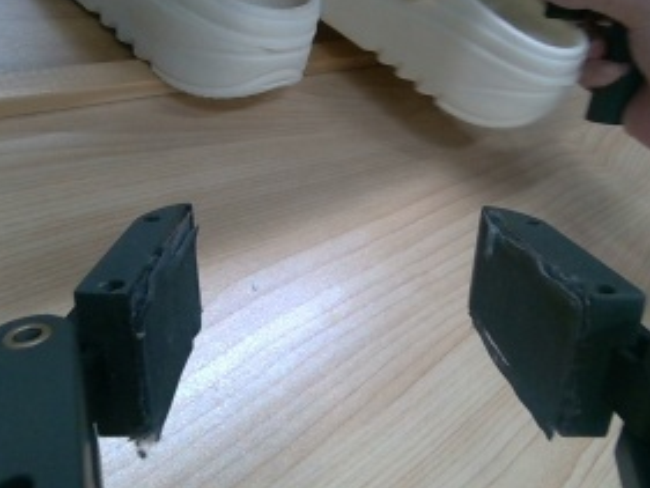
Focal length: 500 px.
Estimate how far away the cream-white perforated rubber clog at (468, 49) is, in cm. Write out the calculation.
True size ≈ 12.1 cm
Endpoints: (368, 49), (586, 49)
Size in pixels = 586 - 368 = 218 px
Distance from the camera = focal length * true size / size in pixels = 500 * 12.1 / 218 = 27.8 cm
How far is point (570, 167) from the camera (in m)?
0.37
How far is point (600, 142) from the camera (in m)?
0.42
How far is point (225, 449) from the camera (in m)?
0.17
